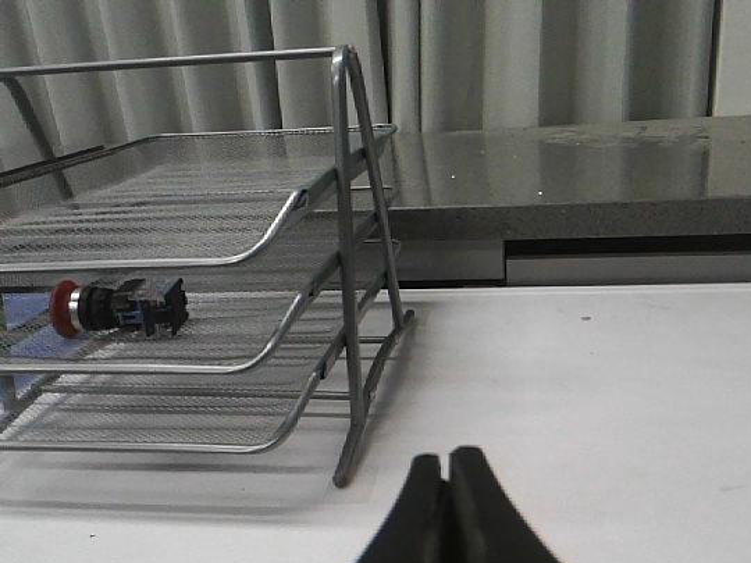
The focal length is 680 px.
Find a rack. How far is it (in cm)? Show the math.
Location: (217, 211)
Endpoints: (206, 56), (206, 452)
Size in pixels = 452 − 56 = 396 px
True size ≈ 27.7 cm
Depth = focal length × true size / size in pixels = 680 × 27.7 / 396 = 47.6 cm
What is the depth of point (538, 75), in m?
1.212
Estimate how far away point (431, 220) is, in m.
0.737
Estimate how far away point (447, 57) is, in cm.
123.3
